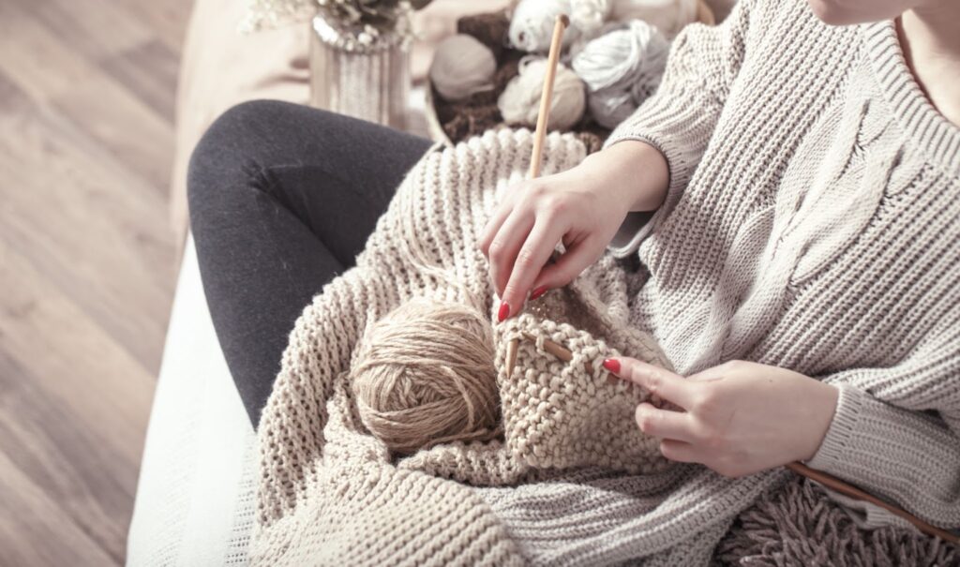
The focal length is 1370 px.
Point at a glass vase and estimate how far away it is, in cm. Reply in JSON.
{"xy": [360, 73], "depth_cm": 151.5}
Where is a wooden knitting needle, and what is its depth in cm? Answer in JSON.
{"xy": [541, 134], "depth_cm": 110.9}
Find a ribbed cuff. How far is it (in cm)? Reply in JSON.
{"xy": [839, 430], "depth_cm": 98.7}
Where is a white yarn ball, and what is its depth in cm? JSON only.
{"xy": [622, 70], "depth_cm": 151.5}
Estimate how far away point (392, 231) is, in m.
1.167
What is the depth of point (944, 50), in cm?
100.8
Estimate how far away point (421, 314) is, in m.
1.080
